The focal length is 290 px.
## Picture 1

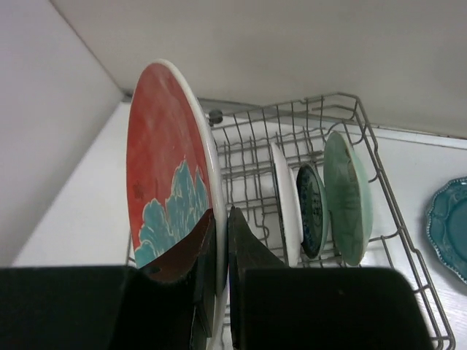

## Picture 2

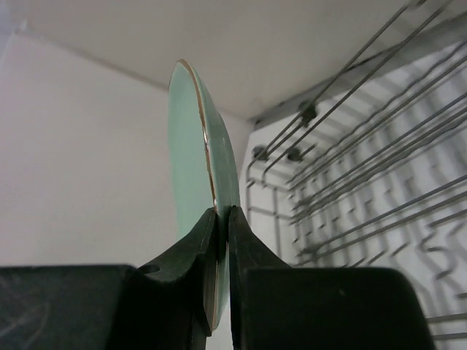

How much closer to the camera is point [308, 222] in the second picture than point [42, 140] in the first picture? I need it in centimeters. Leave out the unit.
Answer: 19.9
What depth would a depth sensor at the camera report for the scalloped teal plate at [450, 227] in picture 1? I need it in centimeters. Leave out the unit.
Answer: 45.7
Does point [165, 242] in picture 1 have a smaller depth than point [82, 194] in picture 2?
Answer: yes
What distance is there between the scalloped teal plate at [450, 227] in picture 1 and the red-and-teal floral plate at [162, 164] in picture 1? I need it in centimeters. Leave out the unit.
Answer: 47.3
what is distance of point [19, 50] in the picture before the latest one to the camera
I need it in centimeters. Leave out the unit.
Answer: 57.9
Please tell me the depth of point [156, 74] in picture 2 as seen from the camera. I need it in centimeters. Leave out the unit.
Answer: 67.4
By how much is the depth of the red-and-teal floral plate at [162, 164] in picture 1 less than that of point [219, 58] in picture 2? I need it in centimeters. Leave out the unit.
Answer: 31.8
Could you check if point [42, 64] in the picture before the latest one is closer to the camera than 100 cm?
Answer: yes
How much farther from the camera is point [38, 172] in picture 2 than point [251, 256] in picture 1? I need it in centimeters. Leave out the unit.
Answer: 52.3
